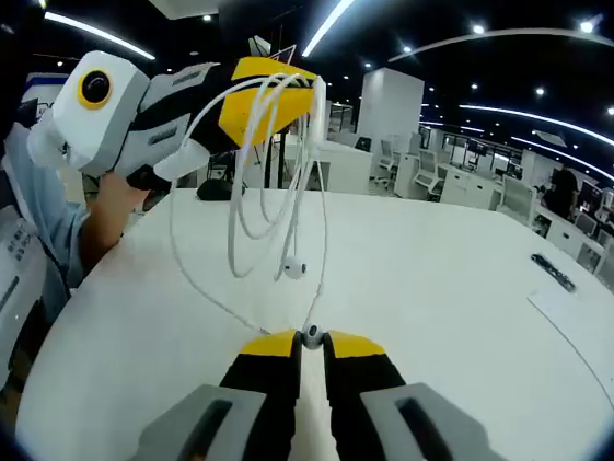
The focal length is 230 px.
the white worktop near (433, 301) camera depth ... 23 cm.
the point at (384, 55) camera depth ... 334 cm.
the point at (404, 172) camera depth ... 366 cm.
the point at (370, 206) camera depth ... 52 cm.
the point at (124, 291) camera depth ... 18 cm.
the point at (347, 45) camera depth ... 329 cm.
